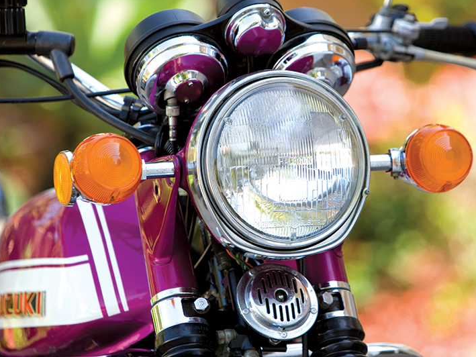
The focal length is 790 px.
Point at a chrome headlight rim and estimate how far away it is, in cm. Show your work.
Location: (229, 221)
Endpoints: (223, 88), (309, 254)
Size in the image = sqrt((309 - 223)**2 + (254 - 88)**2) = 187 px
Physical size ~ 17.3 cm
Depth = focal length * physical size / size in the image = 790 * 17.3 / 187 = 73.1 cm
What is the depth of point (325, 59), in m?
0.844
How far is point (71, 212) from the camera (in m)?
0.968
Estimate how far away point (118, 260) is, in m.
0.932
